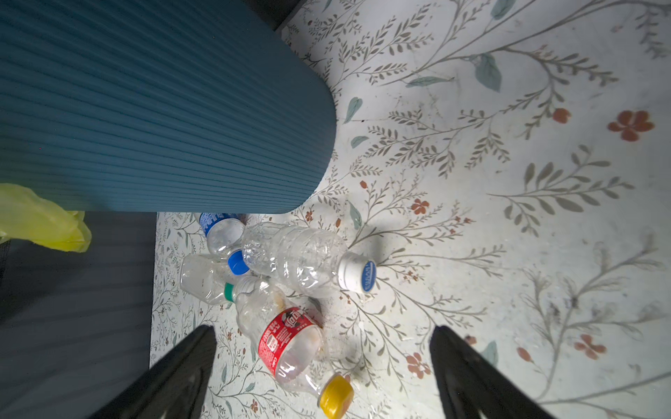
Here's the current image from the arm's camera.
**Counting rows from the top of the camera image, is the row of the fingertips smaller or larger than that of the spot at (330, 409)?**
smaller

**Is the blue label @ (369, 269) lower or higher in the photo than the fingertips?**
higher

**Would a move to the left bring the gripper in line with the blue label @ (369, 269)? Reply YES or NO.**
NO

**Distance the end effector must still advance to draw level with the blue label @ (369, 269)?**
approx. 95 millimetres

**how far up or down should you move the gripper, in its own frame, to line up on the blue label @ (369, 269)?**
down: 50 millimetres

